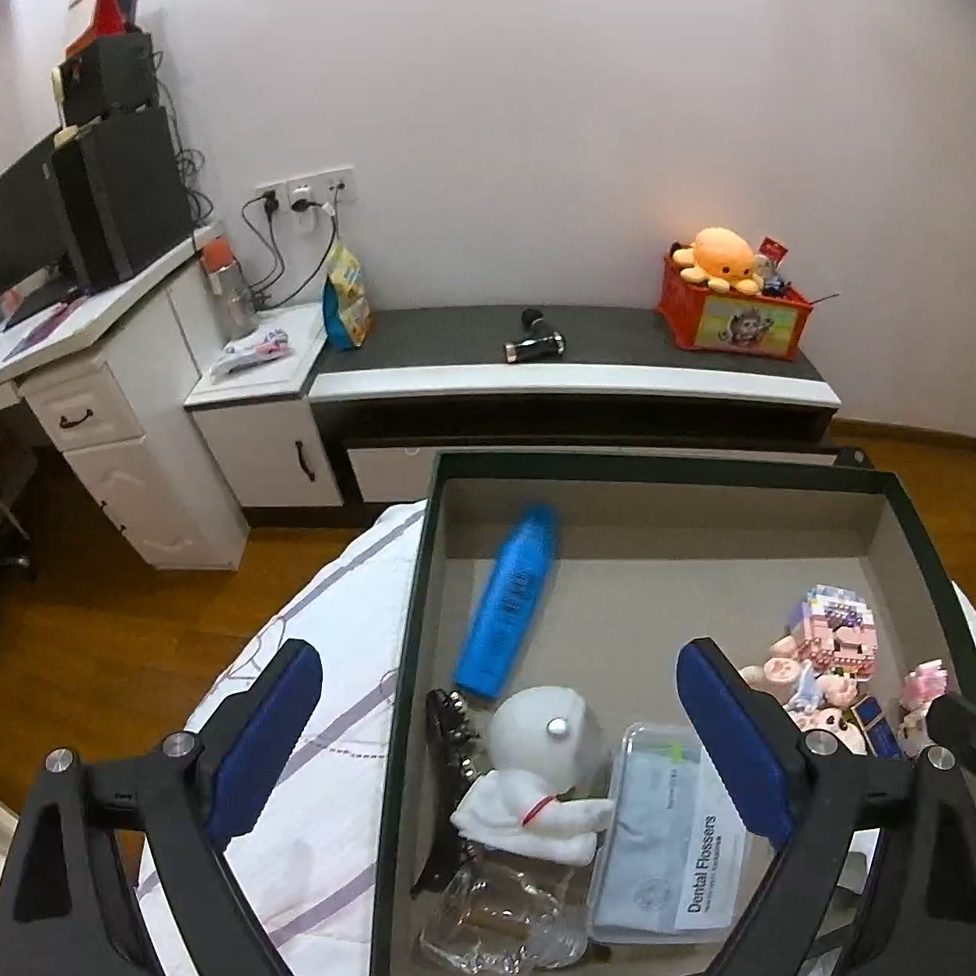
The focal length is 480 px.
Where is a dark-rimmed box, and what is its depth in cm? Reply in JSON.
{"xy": [421, 621], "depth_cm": 19.5}
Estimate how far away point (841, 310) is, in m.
1.055
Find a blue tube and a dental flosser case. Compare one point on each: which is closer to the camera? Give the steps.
Blue tube: at (507, 602), depth ≈ 22.0 cm
Dental flosser case: at (670, 847), depth ≈ 13.2 cm
Comparison: 13.2 < 22.0
Closer to the camera: dental flosser case
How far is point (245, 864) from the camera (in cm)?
14.9
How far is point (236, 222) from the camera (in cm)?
89.1
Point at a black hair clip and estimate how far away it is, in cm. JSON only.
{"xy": [453, 769], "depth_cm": 17.7}
